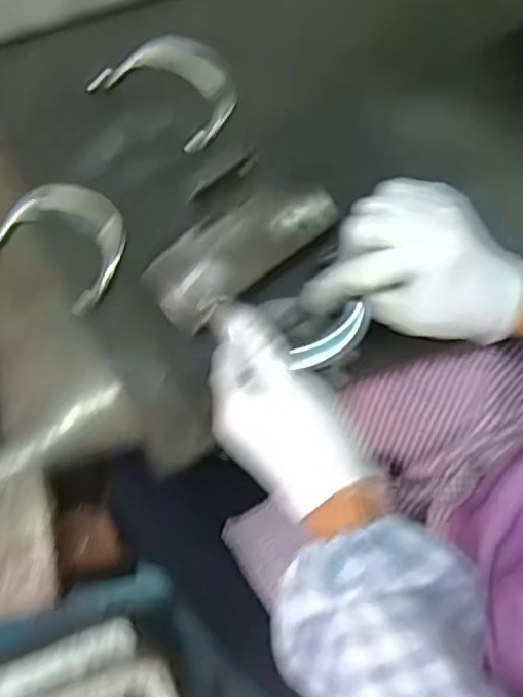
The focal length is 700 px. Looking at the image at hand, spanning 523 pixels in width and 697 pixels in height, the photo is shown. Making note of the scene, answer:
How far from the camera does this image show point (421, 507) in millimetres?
520

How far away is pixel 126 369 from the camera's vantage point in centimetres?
48.2

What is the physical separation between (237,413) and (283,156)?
0.705 ft

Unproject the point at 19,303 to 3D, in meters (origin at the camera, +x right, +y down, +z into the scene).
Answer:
(-0.169, -0.031, 0.484)

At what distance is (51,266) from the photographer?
484 millimetres

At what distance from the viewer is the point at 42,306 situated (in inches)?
19.13

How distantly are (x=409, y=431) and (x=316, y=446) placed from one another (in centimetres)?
17.5

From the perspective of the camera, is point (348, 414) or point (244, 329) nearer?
point (244, 329)

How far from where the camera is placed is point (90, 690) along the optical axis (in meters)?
0.556

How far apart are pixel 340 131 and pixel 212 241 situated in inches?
5.15

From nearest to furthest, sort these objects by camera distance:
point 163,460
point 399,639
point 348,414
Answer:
point 399,639 < point 163,460 < point 348,414

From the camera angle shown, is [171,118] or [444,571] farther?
[171,118]

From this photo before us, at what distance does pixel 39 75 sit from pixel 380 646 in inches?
17.51

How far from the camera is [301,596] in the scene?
35.1 centimetres

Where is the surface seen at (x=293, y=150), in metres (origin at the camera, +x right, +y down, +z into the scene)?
(0.023, -0.142, 0.499)

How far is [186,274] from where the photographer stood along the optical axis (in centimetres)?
44.1

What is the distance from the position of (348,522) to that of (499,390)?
200mm

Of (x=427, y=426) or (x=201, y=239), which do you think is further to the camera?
(x=427, y=426)

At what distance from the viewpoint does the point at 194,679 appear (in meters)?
1.190

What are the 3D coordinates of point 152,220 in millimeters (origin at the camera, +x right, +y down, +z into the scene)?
(-75, -88, 481)

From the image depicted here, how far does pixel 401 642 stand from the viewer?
0.341m

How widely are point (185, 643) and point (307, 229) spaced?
37.65 inches

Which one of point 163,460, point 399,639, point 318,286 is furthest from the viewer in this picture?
point 163,460
